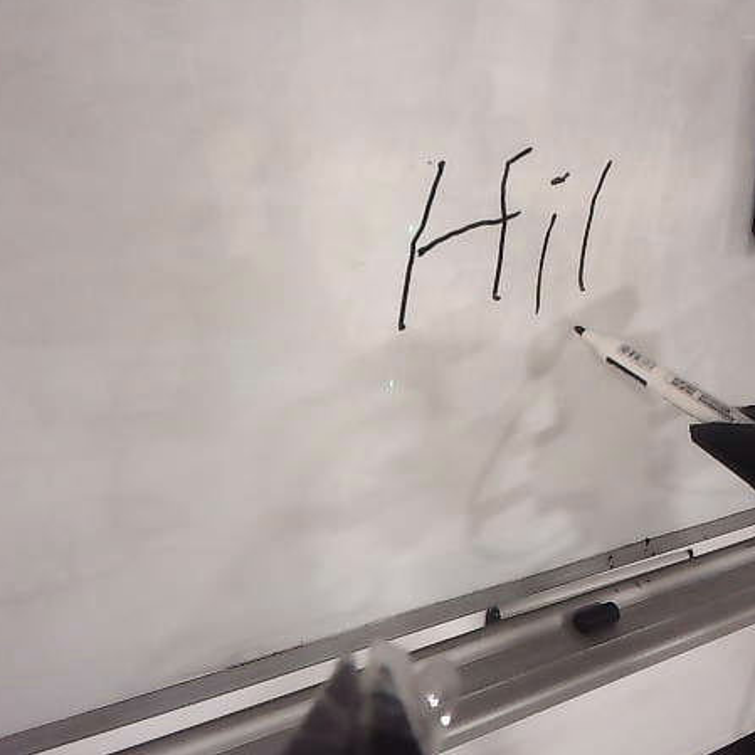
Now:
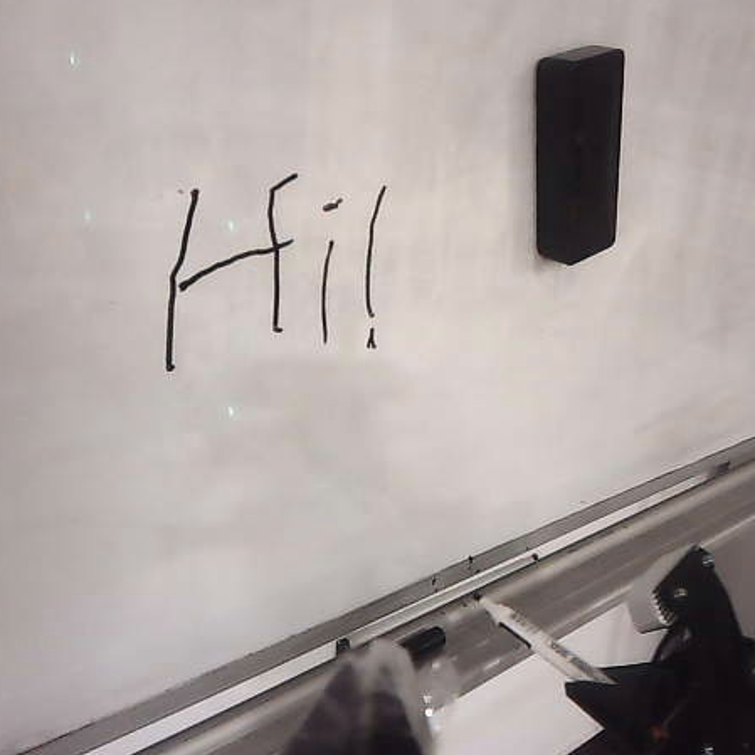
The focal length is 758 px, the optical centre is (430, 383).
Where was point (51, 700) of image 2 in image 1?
[273, 618]
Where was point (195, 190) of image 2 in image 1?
[442, 162]
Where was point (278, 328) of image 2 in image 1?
[496, 296]
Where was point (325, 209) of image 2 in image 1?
[553, 182]
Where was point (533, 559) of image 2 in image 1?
[711, 547]
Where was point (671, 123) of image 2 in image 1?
out of view
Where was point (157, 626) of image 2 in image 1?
[364, 564]
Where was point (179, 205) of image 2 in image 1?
[426, 176]
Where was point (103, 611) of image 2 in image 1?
[323, 543]
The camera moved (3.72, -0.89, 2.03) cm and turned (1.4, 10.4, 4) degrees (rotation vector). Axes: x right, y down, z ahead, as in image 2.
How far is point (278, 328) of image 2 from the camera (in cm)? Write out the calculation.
In image 1: (496, 296)
Lens distortion: small
Corrected for the turn = (496, 296) rotated by (-1.4, -10.4, -4) degrees = (353, 315)
Disparity in x = 353 - 278 = 75 px
Pixels from centre = 353 - 430 = -77 px
Depth = (focal length · move right - pixels from centre · move ahead) / disparity = (758 · 3.72 - (-77) · 2.03) / 75 = (2819.76 - (-156.31)) / 75 = 2976.07 / 75 = 39.7 cm
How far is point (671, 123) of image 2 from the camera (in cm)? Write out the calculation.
In image 1: out of view, so can't triangulate
Depth ≈ 53.8 cm
